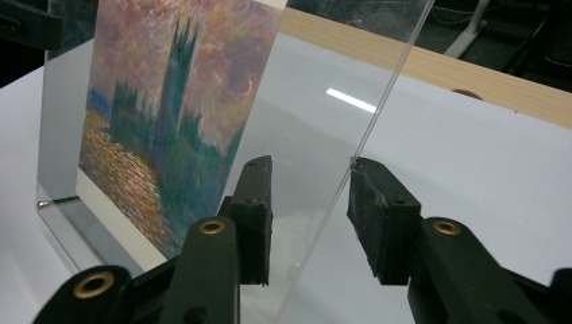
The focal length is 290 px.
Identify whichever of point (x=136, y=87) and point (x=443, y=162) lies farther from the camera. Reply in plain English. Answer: Point (x=443, y=162) is the more distant one.
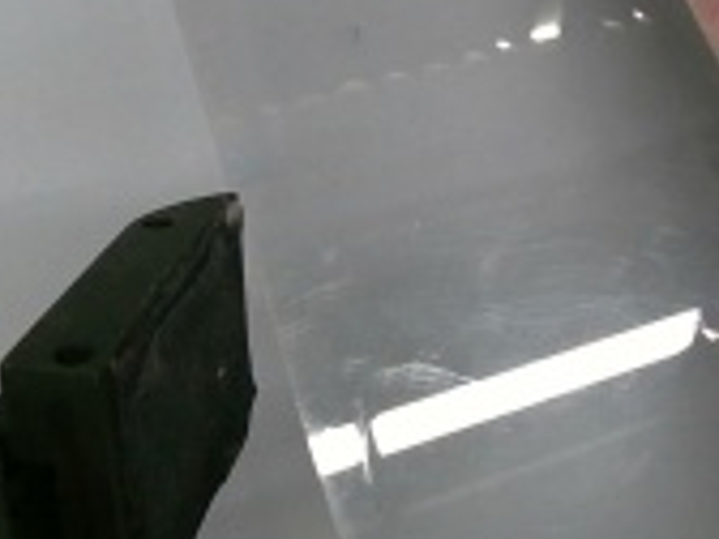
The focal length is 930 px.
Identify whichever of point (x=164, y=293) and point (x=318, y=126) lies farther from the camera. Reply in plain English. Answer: Point (x=318, y=126) is the more distant one.
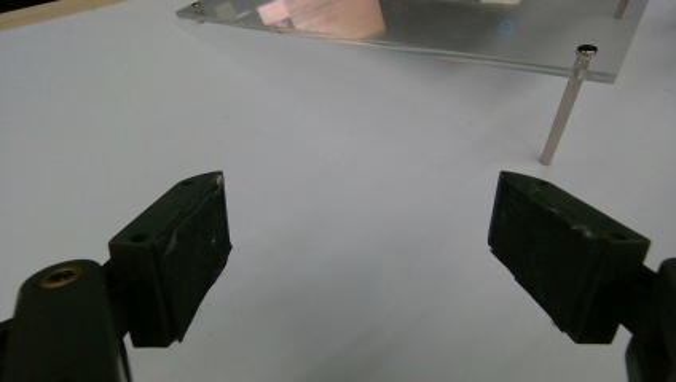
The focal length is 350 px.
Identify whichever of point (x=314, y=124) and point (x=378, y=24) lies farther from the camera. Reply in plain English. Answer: Point (x=378, y=24) is the more distant one.
